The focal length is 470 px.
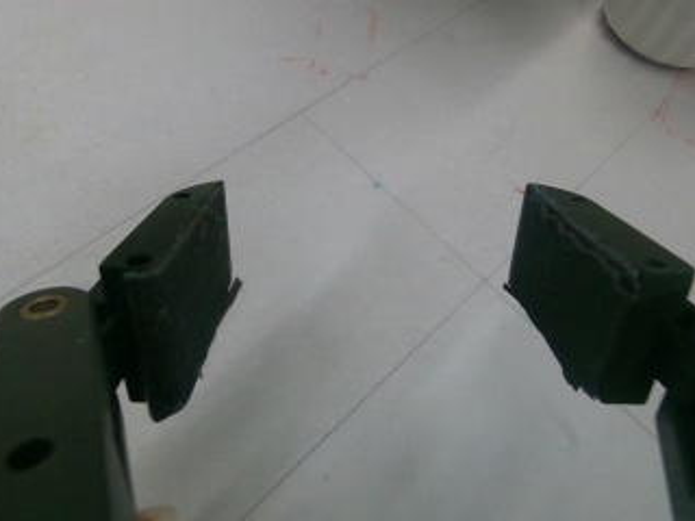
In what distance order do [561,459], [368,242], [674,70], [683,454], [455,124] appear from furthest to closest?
[674,70]
[455,124]
[368,242]
[561,459]
[683,454]

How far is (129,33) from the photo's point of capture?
0.190m

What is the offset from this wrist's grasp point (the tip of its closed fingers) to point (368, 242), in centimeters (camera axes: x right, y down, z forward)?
(0.4, -0.2, 5.1)

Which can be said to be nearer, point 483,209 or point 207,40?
point 483,209

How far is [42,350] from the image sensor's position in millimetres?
65

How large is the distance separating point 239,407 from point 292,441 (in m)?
0.017

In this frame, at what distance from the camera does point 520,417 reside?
0.138m

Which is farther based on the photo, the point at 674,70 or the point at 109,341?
the point at 674,70

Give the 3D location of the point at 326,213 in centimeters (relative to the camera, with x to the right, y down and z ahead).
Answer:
(-0.7, -1.6, 16.2)

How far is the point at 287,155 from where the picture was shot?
17.1 centimetres

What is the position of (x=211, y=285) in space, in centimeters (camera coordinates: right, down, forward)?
(-2.9, 0.5, 10.0)

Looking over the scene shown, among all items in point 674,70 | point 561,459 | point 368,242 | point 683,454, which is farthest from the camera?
point 674,70

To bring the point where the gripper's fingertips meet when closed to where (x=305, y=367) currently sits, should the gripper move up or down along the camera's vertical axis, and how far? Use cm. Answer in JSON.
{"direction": "down", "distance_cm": 3.6}

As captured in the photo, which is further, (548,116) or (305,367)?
(548,116)

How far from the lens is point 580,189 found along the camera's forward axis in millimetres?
177

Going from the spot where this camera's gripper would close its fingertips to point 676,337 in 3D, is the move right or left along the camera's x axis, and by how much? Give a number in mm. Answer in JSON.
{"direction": "right", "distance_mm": 49}

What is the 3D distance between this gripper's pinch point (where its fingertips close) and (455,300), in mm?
57

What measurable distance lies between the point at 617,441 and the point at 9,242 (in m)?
0.194

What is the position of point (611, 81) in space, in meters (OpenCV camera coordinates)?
(0.115, -0.078, 0.205)

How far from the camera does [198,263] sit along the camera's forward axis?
9.1cm

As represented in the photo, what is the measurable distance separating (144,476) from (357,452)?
0.056m

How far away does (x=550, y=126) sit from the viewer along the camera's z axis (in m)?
0.190

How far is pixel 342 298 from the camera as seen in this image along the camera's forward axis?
0.149 meters

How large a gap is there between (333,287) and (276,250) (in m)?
0.022

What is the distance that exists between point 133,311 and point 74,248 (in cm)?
8.7

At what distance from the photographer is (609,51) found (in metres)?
0.215

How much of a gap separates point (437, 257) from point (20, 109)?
0.158 m
